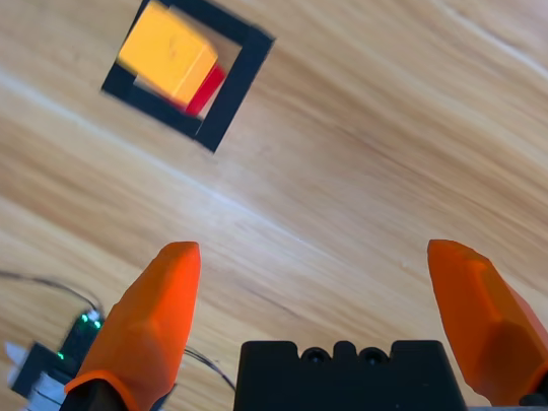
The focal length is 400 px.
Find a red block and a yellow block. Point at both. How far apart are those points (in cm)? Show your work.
Red block: pixel (214, 77), depth ≈ 29.0 cm
Yellow block: pixel (162, 51), depth ≈ 23.6 cm
Gap across the image ≈ 2.0 cm
Depth gap = 29.0 - 23.6 = 5.4 cm
Straight-line distance = √(gap across the image² + depth gap²) = √(2.0² + 5.4²) = 5.8 cm
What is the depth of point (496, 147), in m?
0.330
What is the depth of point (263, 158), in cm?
32.8
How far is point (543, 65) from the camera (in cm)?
31.7
